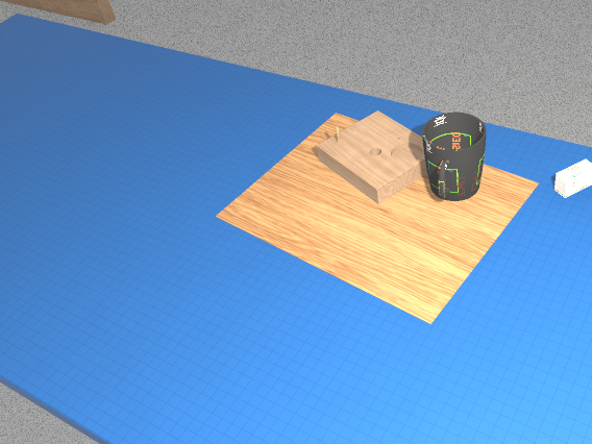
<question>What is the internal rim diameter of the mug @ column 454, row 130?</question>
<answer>3.3 in</answer>
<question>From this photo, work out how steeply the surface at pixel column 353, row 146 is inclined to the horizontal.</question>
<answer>0 degrees</answer>
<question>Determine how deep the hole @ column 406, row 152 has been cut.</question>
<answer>0.4 in</answer>
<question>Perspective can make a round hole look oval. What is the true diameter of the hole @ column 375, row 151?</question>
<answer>0.8 in</answer>
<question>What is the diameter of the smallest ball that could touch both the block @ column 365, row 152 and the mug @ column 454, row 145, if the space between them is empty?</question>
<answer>0.3 in</answer>
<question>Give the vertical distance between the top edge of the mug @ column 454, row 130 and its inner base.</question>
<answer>3.8 in</answer>
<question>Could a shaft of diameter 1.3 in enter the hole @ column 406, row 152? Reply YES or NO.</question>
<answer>YES</answer>
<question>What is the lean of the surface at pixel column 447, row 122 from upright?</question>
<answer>2 degrees</answer>
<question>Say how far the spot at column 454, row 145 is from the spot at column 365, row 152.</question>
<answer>5.5 in</answer>
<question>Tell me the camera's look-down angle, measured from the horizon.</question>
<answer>43 degrees</answer>
